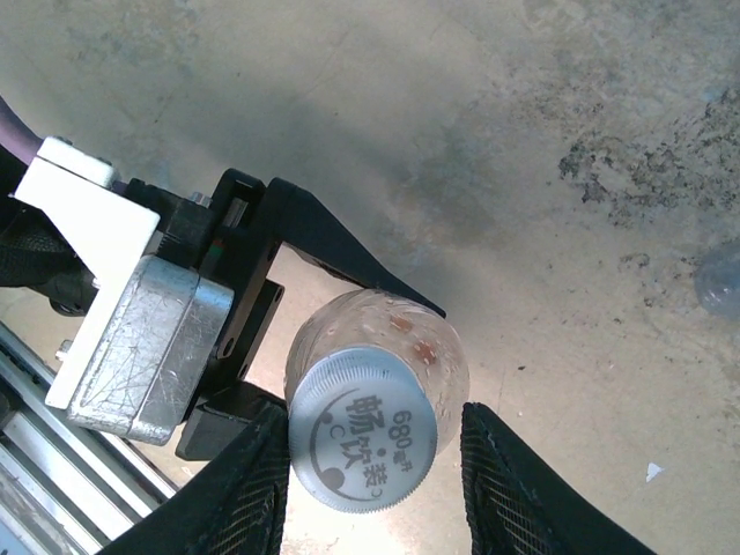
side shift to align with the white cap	left by 0.3 cm
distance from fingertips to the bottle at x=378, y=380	1.1 cm
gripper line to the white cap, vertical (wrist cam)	up by 0.1 cm
